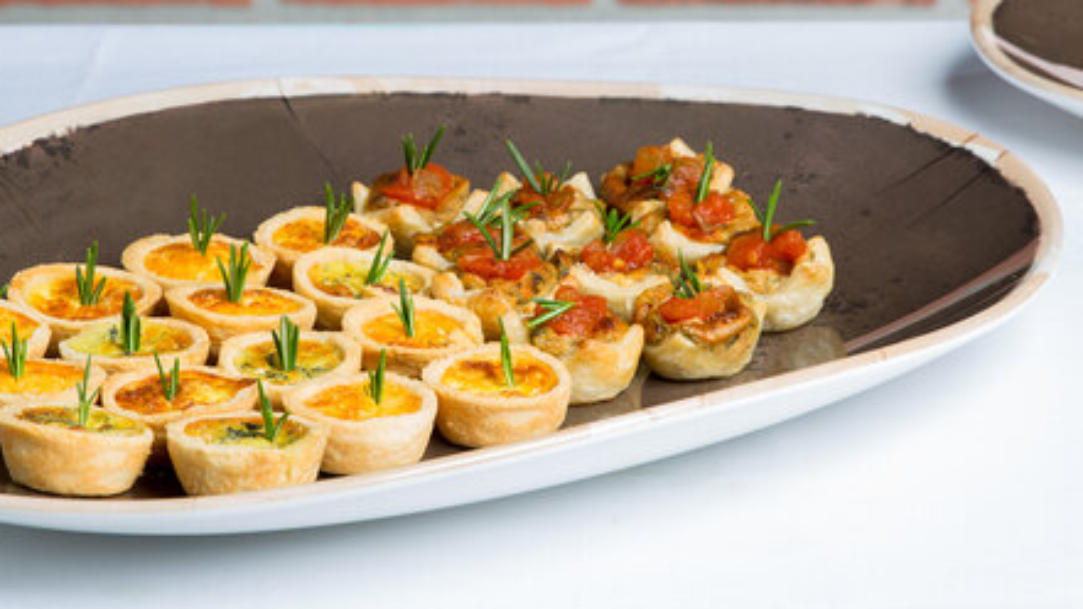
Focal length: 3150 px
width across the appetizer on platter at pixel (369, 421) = 1.7 in.
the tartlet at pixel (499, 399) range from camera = 38.1 in.
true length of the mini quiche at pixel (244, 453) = 1.8 in.
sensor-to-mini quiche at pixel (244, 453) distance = 36.2 in.
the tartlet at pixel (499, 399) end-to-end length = 1.6 in.
